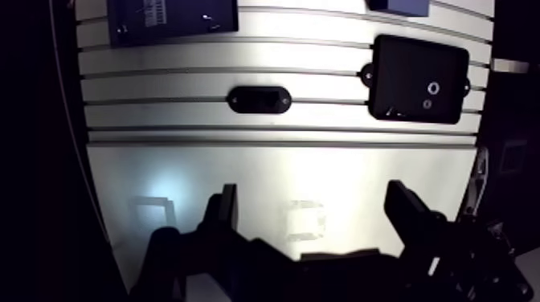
[INFO] sensor-to-black tray at (401, 63) distance: 19.0 in.
[INFO] Euclidean the bolt at (434, 87)–the spot at pixel (383, 132): 5.3 in.
[INFO] the spot at pixel (313, 47) distance to camera: 18.8 in.
[INFO] direct distance the spot at pixel (232, 107)–the black tray at (401, 63): 12.0 in.
[INFO] camera depth of the bolt at (434, 87): 19.6 in.
[INFO] 3D distance between the spot at pixel (326, 156) and the spot at pixel (235, 142): 6.4 in.
[INFO] the spot at pixel (235, 142) distance to camera: 20.9 in.
[INFO] the spot at pixel (277, 156) camera distance: 21.1 in.
